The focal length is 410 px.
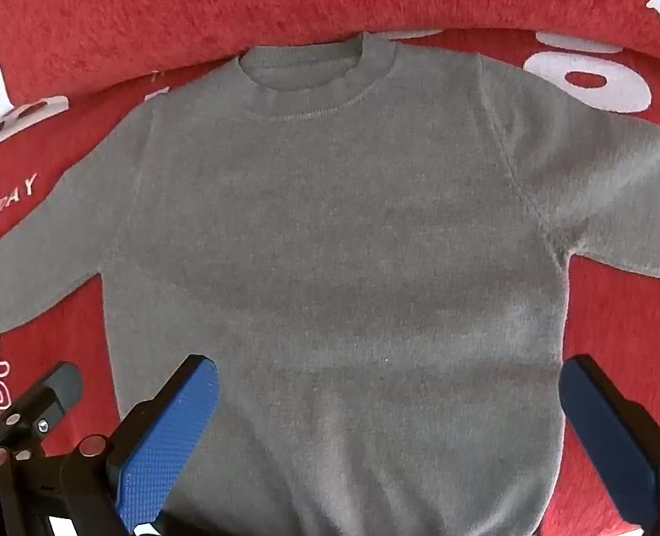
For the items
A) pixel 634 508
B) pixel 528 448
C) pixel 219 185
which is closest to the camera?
pixel 634 508

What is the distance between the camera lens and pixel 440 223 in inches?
10.70

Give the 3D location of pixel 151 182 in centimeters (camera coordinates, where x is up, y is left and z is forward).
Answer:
(7.2, 16.1, 33.2)

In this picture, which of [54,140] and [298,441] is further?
[54,140]

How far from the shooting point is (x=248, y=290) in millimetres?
297

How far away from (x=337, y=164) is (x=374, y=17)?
12.1 cm

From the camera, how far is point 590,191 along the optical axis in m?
0.247

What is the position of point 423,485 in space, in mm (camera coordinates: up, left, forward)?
(-156, -61, 254)

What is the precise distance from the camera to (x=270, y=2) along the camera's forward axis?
249 mm

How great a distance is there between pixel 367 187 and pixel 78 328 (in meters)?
0.306

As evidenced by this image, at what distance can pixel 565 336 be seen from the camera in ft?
0.814

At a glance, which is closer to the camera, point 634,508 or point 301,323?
point 634,508

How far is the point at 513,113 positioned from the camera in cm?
27.2

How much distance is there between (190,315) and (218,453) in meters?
0.111

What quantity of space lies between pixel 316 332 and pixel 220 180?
0.144 metres

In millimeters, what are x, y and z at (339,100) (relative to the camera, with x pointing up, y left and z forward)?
(133, -5, 303)

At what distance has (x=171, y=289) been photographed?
1.017 ft

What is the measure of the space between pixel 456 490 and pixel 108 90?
507 millimetres

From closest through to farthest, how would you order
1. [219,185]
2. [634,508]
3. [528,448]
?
[634,508]
[528,448]
[219,185]

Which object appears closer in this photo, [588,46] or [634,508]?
[634,508]

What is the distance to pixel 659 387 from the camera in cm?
22.6

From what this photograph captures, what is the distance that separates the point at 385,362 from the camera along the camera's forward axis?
0.267 m

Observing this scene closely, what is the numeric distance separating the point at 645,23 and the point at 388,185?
0.826ft
